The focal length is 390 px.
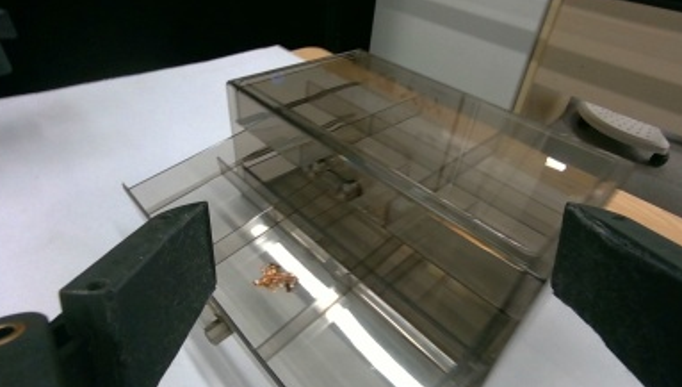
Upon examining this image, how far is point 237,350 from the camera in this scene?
0.751 feet

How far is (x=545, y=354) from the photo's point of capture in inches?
9.30

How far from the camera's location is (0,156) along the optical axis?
0.362 meters

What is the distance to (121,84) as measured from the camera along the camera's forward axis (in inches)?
19.20

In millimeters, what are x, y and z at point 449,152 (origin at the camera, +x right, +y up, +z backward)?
(76, 29, -270)

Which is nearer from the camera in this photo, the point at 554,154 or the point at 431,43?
the point at 554,154

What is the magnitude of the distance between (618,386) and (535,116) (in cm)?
153.0

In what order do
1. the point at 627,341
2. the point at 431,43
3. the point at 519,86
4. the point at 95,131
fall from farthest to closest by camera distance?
the point at 431,43, the point at 519,86, the point at 95,131, the point at 627,341

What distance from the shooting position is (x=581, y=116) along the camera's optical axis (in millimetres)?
1801

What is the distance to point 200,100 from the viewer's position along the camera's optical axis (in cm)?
46.7

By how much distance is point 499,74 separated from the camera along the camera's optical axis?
1.369m

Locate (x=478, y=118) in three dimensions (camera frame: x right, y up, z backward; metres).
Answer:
(0.097, 0.053, -0.272)

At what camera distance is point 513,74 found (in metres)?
1.332

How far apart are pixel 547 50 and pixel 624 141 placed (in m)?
0.612

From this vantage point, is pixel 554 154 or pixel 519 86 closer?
pixel 554 154

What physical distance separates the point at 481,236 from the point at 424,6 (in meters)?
1.527

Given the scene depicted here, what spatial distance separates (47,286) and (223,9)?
103.7cm

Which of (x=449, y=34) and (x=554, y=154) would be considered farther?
(x=449, y=34)

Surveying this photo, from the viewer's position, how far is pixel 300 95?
307 millimetres

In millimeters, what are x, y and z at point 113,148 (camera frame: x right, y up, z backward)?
(-222, 44, -381)

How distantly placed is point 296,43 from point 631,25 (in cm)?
101.8

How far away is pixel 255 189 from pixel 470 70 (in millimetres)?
1368

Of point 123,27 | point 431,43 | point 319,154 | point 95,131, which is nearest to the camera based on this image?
point 319,154
